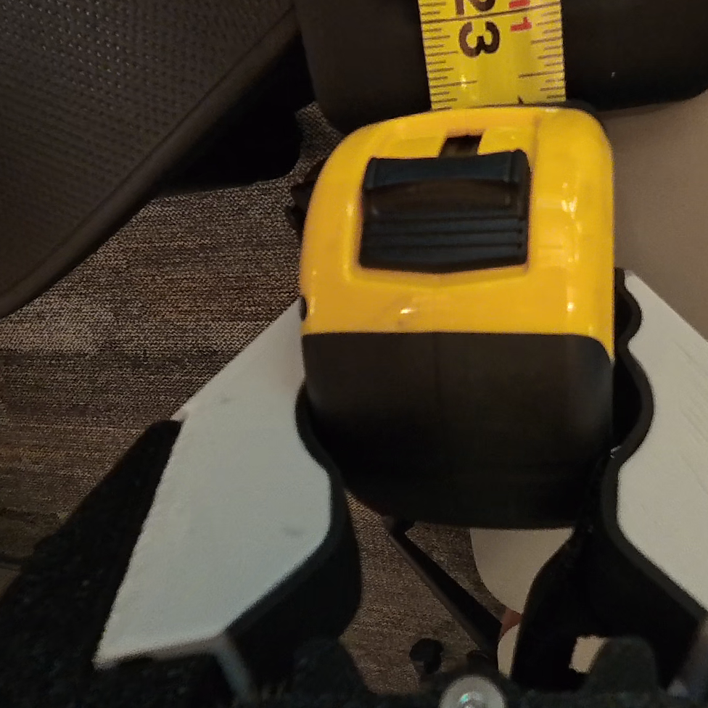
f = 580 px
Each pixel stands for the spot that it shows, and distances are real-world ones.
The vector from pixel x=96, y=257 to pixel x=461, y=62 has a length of 117.5 centimetres.
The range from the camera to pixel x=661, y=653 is 6.3 centimetres.
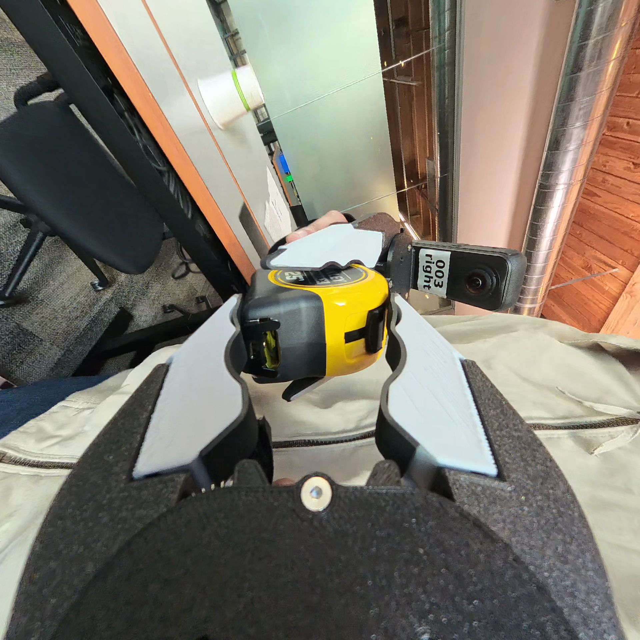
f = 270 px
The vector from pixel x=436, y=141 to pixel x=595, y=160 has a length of 135.5 centimetres.
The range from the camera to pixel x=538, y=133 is 235.9 centimetres.
